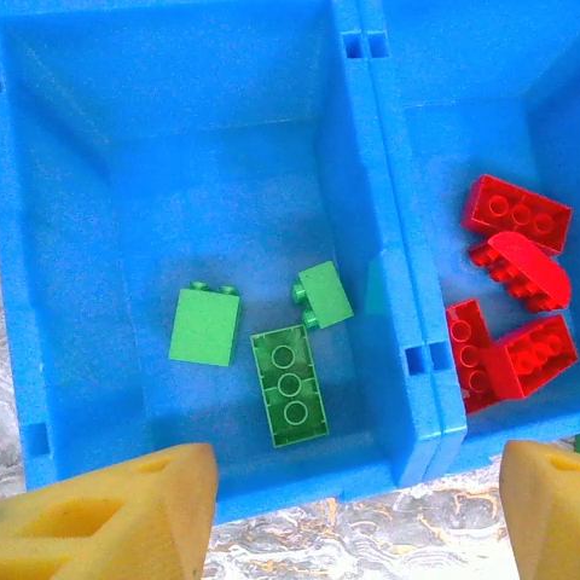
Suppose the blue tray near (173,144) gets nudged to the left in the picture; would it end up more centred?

no

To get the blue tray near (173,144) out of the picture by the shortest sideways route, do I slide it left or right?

left

